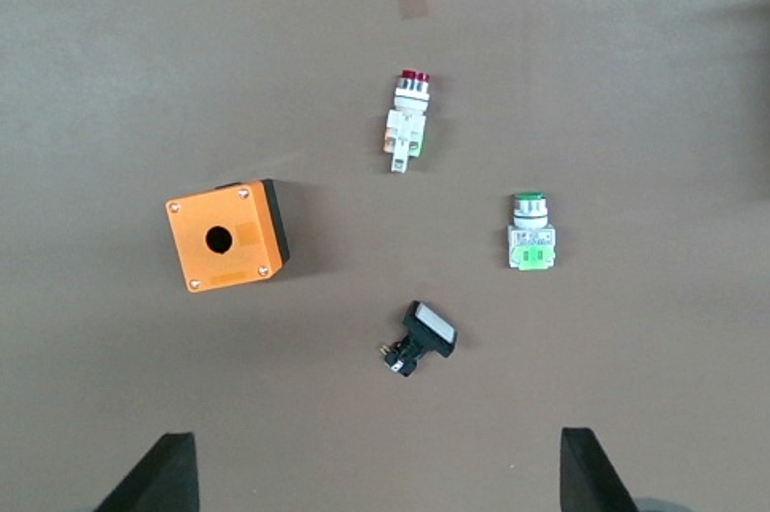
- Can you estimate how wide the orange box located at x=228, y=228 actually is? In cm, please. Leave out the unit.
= 8.7
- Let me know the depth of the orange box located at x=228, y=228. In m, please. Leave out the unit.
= 0.490
